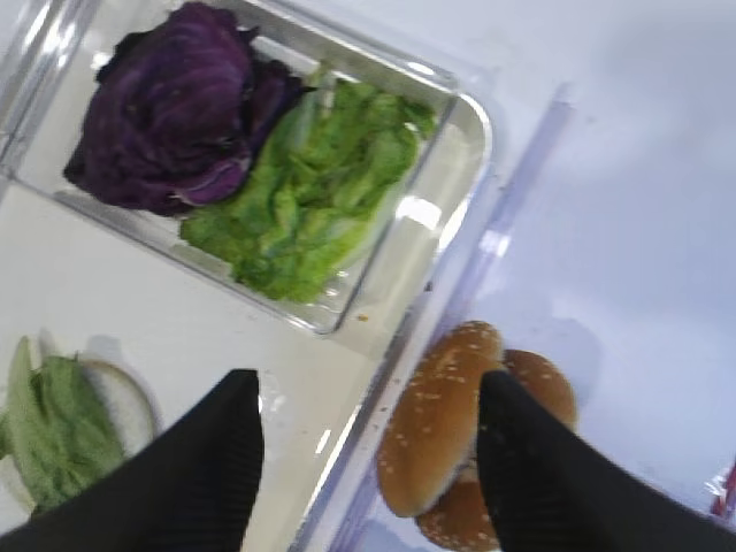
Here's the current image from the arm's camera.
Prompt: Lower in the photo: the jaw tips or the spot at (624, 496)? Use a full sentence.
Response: In the photo, the spot at (624, 496) appears lower than the jaw tips.

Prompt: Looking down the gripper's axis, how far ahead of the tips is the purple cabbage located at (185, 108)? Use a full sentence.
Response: Counting only the direction the gripper points, the purple cabbage located at (185, 108) is ahead of the jaw tips by 191 mm.

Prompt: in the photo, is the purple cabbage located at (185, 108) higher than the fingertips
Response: Yes.

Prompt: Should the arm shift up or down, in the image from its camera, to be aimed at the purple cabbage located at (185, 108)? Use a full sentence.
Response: For the jaws to point directly at the purple cabbage located at (185, 108), the camera frame direction is up.

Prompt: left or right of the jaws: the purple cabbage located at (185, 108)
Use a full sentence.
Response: The lateral correction needed for the purple cabbage located at (185, 108) is to the left.

